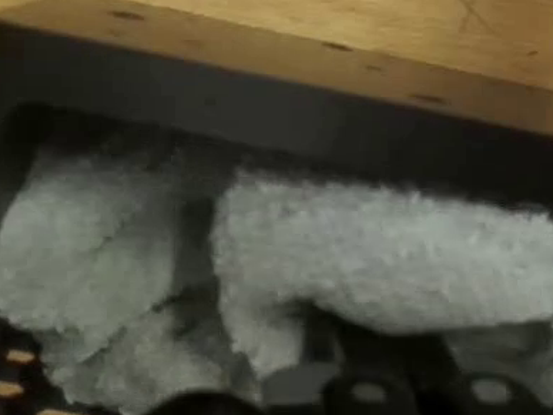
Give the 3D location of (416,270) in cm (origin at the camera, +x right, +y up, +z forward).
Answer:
(2.0, -0.9, 15.3)

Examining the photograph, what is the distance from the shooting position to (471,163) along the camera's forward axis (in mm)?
151

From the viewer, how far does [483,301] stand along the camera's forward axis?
0.151 m

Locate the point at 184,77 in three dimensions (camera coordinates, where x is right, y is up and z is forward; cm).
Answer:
(-1.3, 1.8, 14.4)

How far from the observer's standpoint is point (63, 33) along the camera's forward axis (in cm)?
14.3

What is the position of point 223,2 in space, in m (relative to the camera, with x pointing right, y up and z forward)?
(-0.014, 0.054, 0.274)

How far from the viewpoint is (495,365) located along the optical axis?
0.161 meters

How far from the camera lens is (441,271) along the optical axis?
0.499 feet

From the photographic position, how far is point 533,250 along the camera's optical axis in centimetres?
15.5

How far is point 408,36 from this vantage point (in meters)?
0.281

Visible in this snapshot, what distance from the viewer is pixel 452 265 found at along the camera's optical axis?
0.152m

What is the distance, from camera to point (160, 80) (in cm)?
14.4
